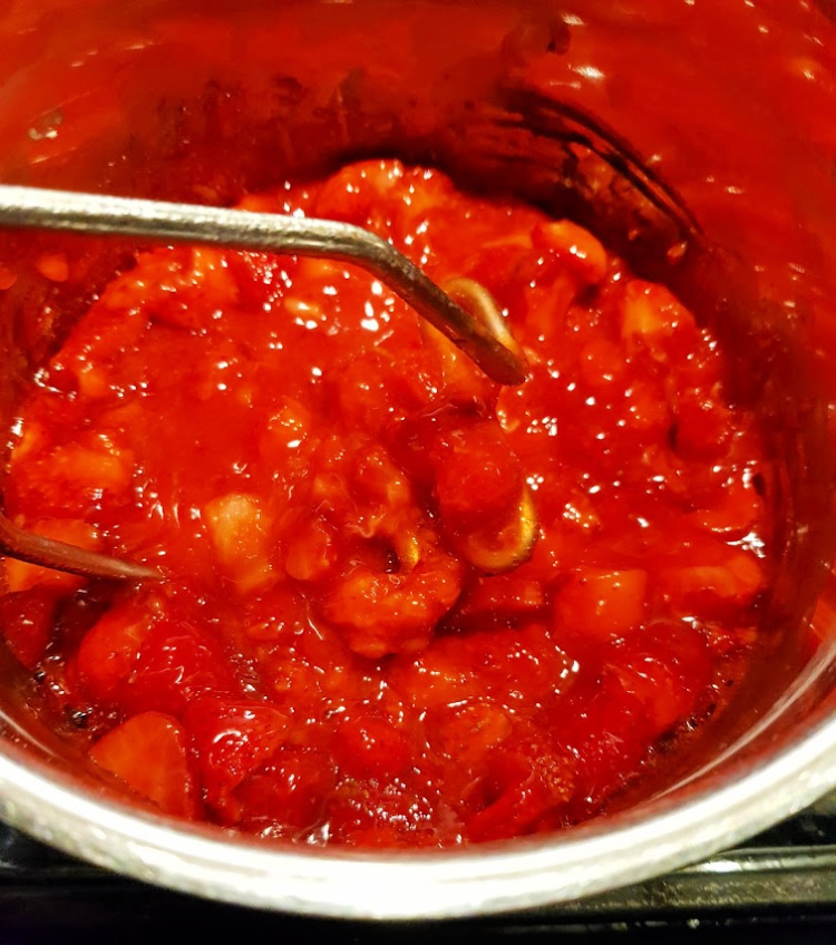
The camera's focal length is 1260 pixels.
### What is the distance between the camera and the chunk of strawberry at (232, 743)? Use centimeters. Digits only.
25.4

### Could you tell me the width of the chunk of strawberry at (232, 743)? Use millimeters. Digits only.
19

